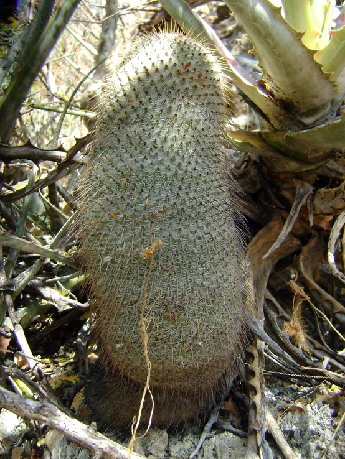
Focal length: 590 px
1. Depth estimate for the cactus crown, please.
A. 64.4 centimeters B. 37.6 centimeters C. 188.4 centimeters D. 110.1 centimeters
B
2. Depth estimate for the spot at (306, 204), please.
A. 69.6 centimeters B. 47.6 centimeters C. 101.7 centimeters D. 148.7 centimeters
B
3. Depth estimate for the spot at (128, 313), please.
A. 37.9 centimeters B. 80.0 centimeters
A
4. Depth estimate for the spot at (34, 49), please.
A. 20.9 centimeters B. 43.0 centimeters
B
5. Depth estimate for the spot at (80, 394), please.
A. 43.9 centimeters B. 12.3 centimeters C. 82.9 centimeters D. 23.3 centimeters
A
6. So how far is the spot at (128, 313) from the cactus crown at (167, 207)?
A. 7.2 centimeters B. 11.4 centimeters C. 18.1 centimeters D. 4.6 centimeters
A
